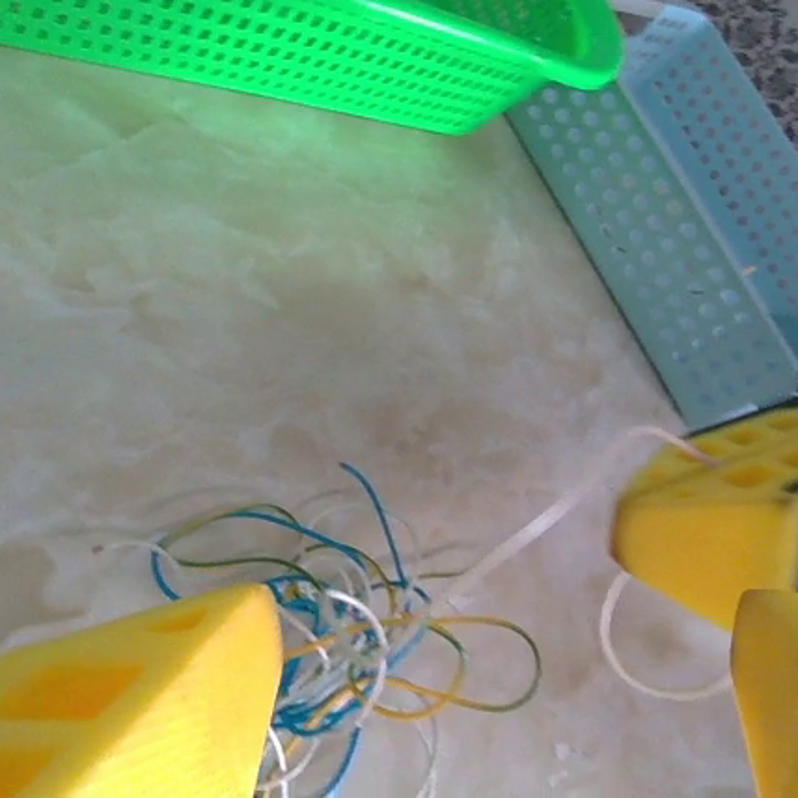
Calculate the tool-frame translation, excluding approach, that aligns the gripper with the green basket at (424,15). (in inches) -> left: 1.3 in, then up: 2.6 in
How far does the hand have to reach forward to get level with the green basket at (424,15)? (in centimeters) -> approx. 24.8 cm
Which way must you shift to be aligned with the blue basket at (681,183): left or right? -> right
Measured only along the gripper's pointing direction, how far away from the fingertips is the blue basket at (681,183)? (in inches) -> approx. 13.3 in
